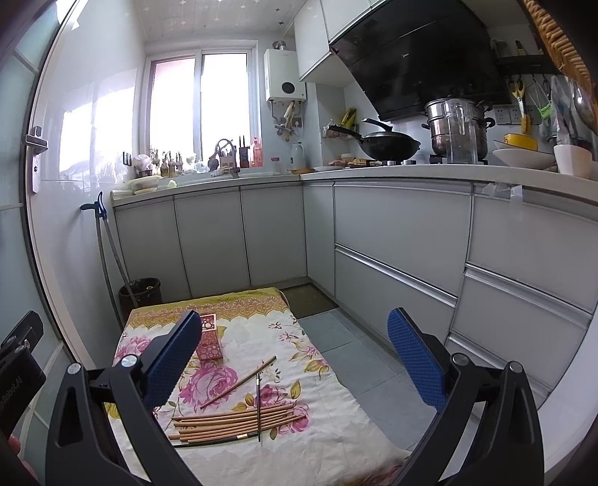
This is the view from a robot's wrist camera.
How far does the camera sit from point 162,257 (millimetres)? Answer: It's 1231 mm away.
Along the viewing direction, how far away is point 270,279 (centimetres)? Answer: The depth is 154.0 cm.
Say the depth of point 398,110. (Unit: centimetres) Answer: 110.6 cm, roughly.
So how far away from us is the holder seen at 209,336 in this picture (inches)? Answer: Depth: 20.5 in.
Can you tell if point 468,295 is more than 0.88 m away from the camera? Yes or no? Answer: No.
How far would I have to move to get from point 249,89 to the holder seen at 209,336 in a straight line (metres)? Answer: Roughly 2.090 m.
